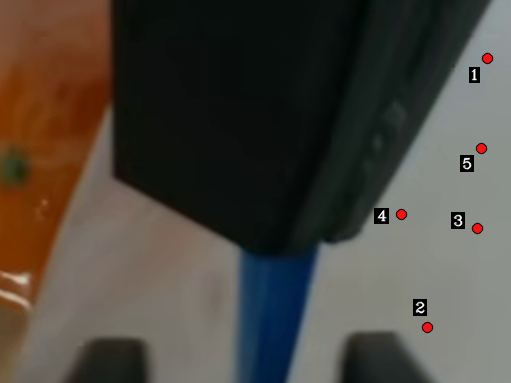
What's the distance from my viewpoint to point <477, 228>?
About 286 mm
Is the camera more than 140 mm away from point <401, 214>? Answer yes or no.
Yes
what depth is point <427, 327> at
About 281 mm
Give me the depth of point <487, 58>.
About 304 mm
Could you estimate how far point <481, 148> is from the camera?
About 294 mm
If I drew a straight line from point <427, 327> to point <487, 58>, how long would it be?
About 73 mm
